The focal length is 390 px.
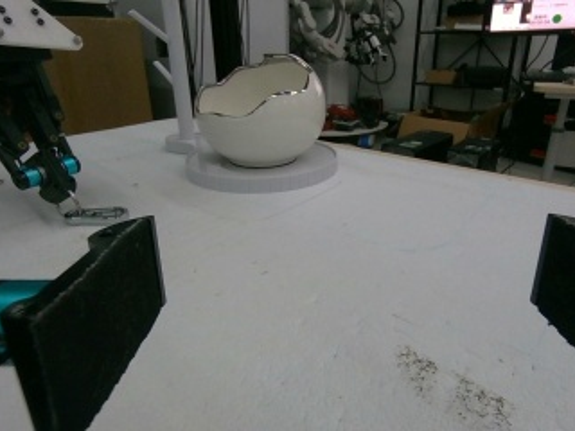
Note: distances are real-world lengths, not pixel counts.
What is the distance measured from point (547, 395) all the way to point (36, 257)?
0.989 feet

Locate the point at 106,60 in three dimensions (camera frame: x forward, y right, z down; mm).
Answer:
(1255, -570, -492)

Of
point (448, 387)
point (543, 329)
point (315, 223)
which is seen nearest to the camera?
point (448, 387)

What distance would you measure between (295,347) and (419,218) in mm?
167

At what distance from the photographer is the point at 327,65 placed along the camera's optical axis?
7.678ft

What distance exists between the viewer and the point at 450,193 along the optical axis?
34.6 centimetres

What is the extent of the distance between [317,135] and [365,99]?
232.6cm

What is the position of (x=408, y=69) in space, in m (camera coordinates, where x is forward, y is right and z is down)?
(2.489, 0.787, -0.949)

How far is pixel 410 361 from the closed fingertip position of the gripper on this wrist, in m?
0.091

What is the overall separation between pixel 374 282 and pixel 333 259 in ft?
0.116

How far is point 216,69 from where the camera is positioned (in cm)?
164.1

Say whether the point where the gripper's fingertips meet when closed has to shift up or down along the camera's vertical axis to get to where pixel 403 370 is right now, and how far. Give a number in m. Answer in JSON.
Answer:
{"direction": "down", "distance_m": 0.060}

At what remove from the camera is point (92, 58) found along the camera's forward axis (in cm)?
121.6

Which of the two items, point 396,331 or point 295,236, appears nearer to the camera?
point 396,331

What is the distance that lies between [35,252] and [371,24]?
2.437 meters

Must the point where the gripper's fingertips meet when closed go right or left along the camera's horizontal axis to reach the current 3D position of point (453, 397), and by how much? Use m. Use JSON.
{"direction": "right", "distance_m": 0.052}

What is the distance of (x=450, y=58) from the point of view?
7.787ft

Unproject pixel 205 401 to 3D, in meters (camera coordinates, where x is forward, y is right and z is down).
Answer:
(0.156, -0.032, 0.074)

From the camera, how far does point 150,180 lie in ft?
1.356

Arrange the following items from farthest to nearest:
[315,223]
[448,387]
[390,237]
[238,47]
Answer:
[238,47], [315,223], [390,237], [448,387]

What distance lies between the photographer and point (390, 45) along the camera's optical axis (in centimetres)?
246.8

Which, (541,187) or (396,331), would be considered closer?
(396,331)

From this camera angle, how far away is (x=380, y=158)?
44.6 cm

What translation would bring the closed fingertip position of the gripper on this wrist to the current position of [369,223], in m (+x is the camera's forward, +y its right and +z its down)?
(0.184, 0.049, 0.000)

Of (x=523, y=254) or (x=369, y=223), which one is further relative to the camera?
(x=369, y=223)

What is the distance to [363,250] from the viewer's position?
261 millimetres

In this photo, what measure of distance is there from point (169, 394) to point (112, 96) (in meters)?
1.335
